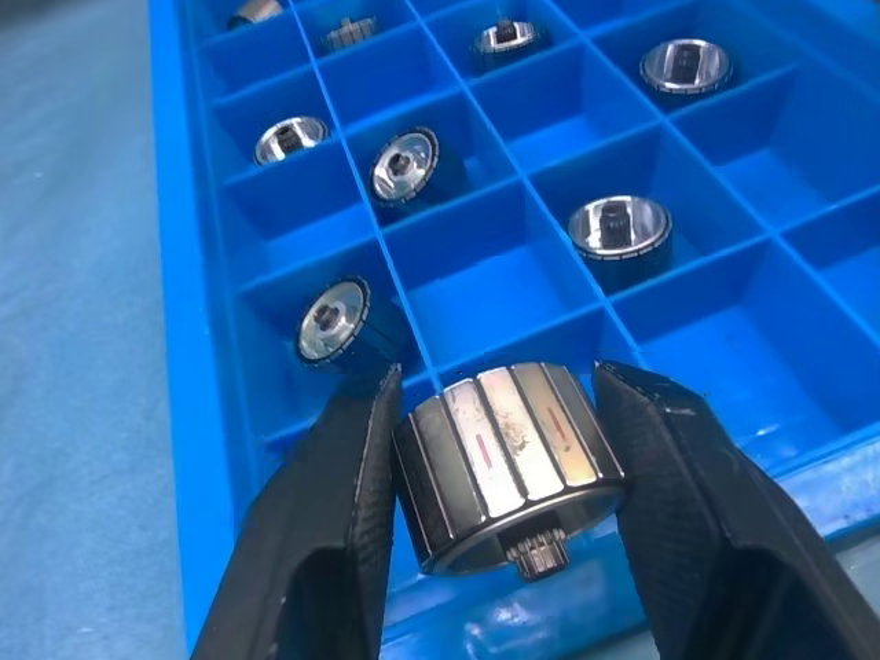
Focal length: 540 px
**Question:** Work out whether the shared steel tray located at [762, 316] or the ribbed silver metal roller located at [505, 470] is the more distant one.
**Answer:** the shared steel tray

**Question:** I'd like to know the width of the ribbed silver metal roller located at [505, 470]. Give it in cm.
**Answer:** 3.5 centimetres

